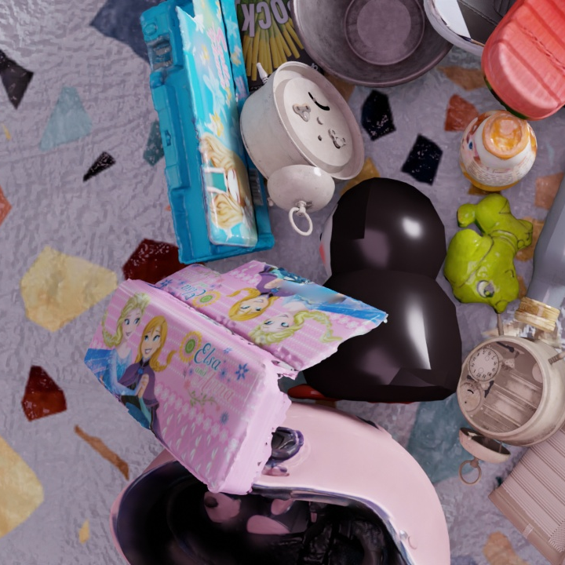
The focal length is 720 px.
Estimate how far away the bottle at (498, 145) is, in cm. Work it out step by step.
Edge pixels: (498, 110), (498, 191)
Actual size ≈ 6.7 cm
Size in the image = 191 − 110 = 81 px
Distance = focal length × actual size / size in the image = 720 × 6.7 / 81 = 59.6 cm
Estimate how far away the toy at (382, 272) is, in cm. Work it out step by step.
Edge pixels: (381, 177), (381, 402)
Actual size ≈ 18.1 cm
Size in the image = 402 − 177 = 225 px
Distance = focal length × actual size / size in the image = 720 × 18.1 / 225 = 57.9 cm
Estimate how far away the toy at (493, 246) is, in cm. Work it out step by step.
Edge pixels: (499, 193), (476, 303)
Actual size ≈ 9.7 cm
Size in the image = √((499 − 476)² + (303 − 193)²) = 112 px
Distance = focal length × actual size / size in the image = 720 × 9.7 / 112 = 62.4 cm
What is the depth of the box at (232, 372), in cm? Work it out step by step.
Edge pixels: (343, 293), (197, 479)
Actual size ≈ 16.9 cm
Size in the image = √((343 − 197)² + (479 − 293)²) = 236 px
Distance = focal length × actual size / size in the image = 720 × 16.9 / 236 = 51.6 cm
